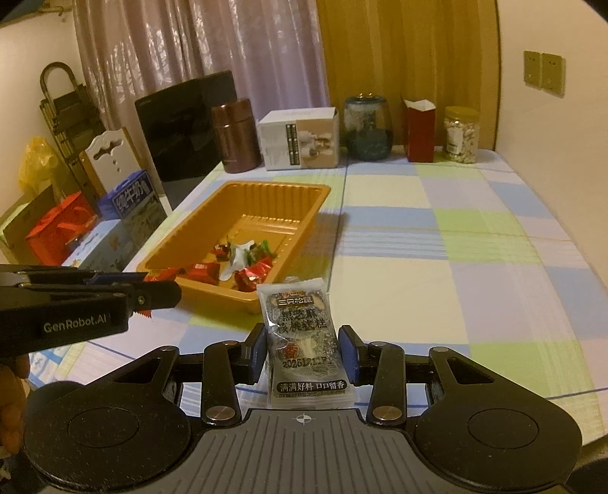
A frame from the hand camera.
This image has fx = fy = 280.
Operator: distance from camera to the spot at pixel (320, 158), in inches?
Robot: The camera is 26.2 inches from the spot at pixel (320, 158).
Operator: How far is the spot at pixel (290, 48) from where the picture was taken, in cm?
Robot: It's 123.4 centimetres away.
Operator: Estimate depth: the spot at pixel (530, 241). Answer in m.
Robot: Its depth is about 0.378 metres.
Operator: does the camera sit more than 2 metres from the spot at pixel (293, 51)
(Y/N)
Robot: N
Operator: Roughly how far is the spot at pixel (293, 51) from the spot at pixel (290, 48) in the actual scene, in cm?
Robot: 2.8 centimetres or so.
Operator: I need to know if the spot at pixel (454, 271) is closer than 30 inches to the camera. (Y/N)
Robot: Y
